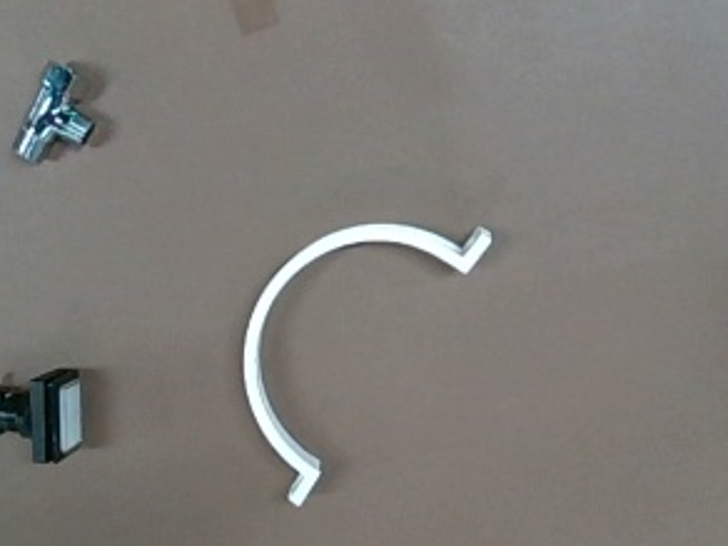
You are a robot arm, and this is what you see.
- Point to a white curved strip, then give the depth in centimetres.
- (x=255, y=357), 57.3 cm
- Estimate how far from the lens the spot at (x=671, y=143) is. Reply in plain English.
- The camera sees the spot at (x=671, y=143) at a depth of 57.5 cm.
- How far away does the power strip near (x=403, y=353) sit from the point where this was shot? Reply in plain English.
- I can't answer that: there isn't a power strip in the photo.
